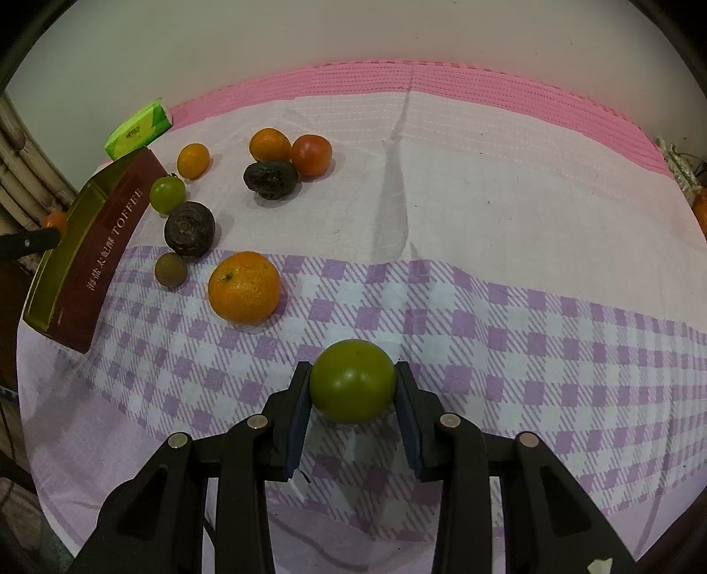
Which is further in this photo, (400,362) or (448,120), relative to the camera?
(448,120)

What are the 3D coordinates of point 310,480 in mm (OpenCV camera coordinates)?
(-19, 85, 108)

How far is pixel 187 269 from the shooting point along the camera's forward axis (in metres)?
0.17

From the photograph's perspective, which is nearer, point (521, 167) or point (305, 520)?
point (305, 520)

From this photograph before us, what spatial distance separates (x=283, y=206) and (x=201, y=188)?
0.10m

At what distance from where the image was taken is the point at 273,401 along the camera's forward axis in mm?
89

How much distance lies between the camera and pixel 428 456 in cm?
6.5

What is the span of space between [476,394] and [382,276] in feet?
0.26

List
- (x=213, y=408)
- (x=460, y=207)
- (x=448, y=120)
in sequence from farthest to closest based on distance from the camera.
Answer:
(x=448, y=120), (x=460, y=207), (x=213, y=408)

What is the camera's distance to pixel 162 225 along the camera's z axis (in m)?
0.20

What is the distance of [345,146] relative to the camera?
207 mm

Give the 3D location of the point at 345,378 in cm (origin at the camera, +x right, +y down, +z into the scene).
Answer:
(-0.2, 2.9, 9.7)

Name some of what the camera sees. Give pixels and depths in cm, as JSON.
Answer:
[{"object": "small green tomato", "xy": [167, 195], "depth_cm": 19.0}, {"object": "small brownish round fruit", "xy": [171, 270], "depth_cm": 15.5}, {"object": "lilac-and-white checked cloth", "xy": [507, 335], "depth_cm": 12.4}, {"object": "large orange mandarin", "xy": [244, 287], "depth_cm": 12.6}]

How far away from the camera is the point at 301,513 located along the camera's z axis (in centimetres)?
10.0

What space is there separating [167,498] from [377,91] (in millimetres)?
370

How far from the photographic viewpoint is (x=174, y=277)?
158 mm

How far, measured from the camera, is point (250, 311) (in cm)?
12.9

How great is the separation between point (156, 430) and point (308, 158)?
212 mm
